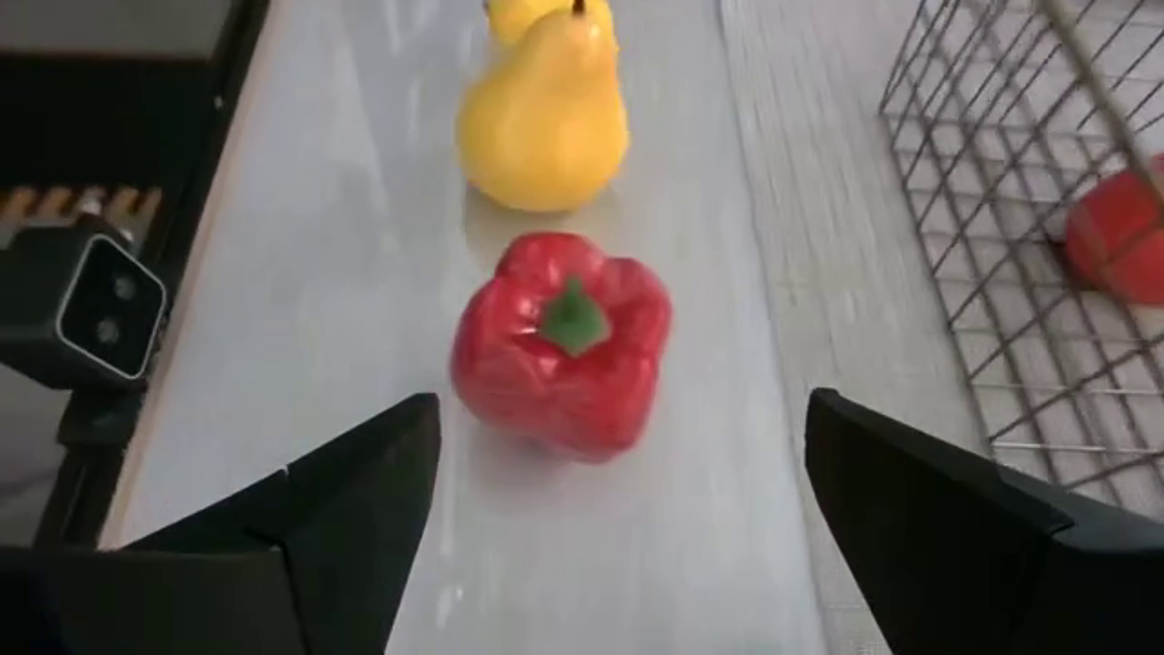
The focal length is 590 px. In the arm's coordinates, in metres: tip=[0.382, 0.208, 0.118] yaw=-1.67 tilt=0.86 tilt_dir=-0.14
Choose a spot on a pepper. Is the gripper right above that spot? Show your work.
Pepper: pixel (559, 344)
Going straight down, the gripper lands at: (589, 532)
Error right in the picture ≈ -0.013 m
Error up in the picture ≈ 0.041 m
Picture right, in the arm's axes = (cos(yaw), sin(yaw)) = (cos(-1.67), sin(-1.67)) = (-0.099, -0.995)
Picture up, in the arm's axes = (-sin(yaw), cos(yaw)) = (0.995, -0.099)
Move = error right × picture right + error up × picture up = -0.013 × (-0.099, -0.995) + 0.041 × (0.995, -0.099) = (0.042, 0.009) m
Target = tip + move = (0.382, 0.208) + (0.042, 0.009) = (0.424, 0.217) m
Distance to move = √(0.042² + 0.009²) = 0.043 m
Lined up (within 0.02 m)? 0.043 ≥ 0.02, so no
